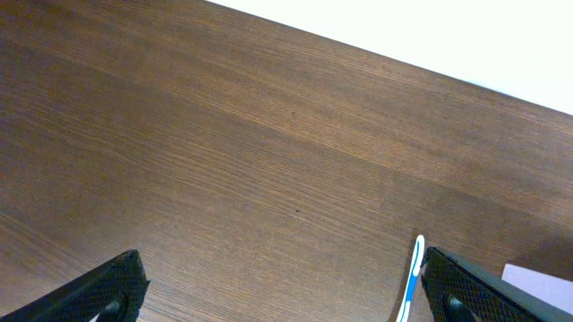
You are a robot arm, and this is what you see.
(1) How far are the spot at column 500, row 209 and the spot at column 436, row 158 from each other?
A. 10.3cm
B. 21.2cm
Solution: A
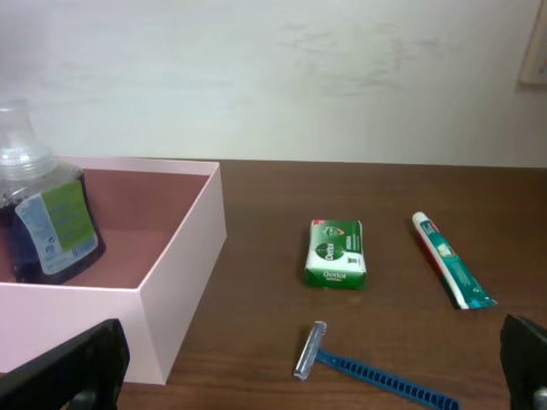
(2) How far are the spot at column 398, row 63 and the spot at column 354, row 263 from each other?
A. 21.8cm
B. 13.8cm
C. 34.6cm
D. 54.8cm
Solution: C
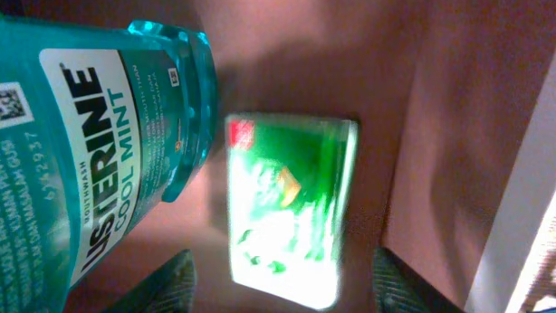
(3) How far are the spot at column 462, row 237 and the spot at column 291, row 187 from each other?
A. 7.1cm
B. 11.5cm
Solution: A
